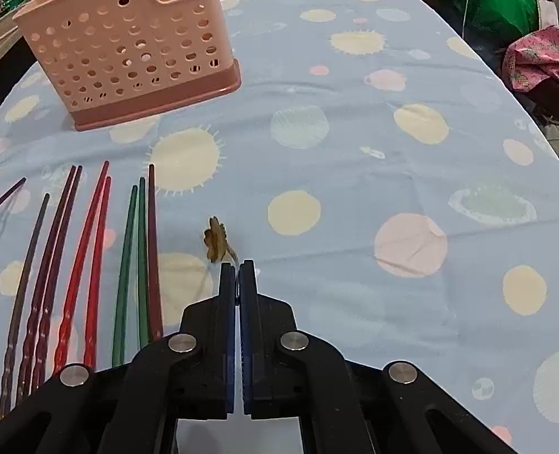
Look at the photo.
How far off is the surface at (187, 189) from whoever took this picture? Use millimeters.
251

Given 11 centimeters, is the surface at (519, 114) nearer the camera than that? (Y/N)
N

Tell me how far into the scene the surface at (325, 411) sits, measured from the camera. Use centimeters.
6.0

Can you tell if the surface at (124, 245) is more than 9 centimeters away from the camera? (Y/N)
Y

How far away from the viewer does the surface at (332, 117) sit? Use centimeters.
27.2

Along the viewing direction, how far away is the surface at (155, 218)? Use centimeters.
23.9

